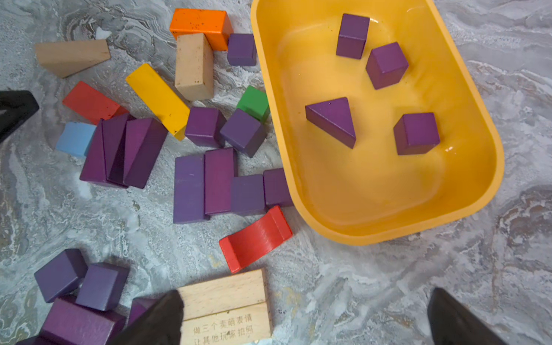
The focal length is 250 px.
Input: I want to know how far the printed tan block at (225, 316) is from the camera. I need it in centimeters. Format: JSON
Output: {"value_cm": 21.9}
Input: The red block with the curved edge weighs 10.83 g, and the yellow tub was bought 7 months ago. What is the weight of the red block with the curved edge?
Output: 10.83 g
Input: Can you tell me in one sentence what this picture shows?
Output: Colourful toy blocks, many of them purple, are scattered on a grey marbled surface beside a yellow tub that holds a few more.
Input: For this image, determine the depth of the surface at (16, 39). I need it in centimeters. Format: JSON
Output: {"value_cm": 34.1}
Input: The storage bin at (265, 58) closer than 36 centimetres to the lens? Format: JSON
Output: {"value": true}
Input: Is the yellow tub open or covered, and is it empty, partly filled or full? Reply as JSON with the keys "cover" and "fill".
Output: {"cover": "open", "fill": "partly filled"}
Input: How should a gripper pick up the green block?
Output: Grip gently by two opposite sides.
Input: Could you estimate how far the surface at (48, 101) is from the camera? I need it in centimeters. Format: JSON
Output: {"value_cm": 31.2}
